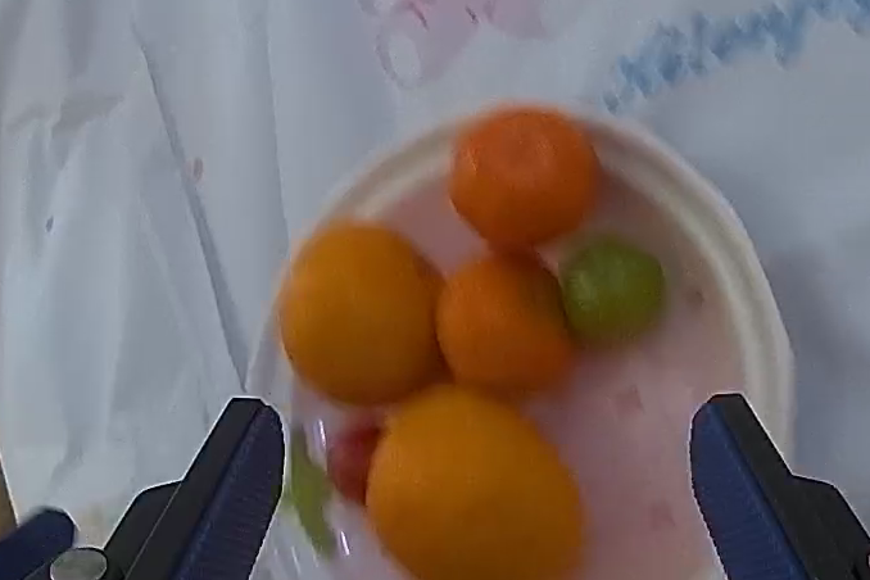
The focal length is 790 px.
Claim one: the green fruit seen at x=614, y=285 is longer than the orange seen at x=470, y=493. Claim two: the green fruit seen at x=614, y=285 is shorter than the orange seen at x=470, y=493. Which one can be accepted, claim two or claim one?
claim two
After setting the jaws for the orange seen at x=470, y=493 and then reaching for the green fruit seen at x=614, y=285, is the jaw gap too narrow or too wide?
too wide
